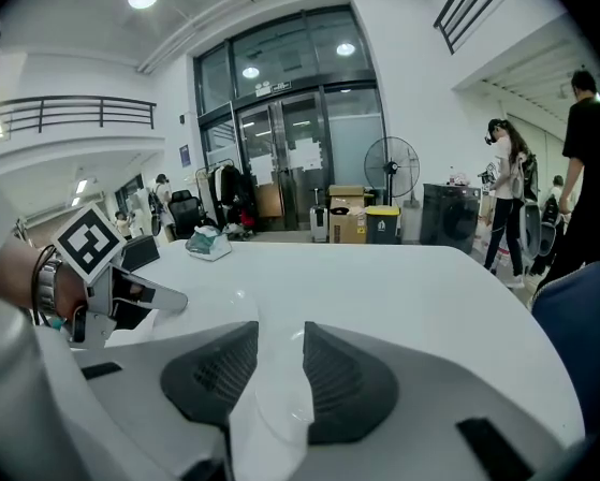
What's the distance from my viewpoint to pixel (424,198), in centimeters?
192.5 centimeters.
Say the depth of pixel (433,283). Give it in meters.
0.263 meters.
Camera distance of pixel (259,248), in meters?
0.511 meters.
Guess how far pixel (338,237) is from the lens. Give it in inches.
85.1 inches.
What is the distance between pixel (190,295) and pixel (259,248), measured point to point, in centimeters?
26.0 centimeters.
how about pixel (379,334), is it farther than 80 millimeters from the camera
Yes.
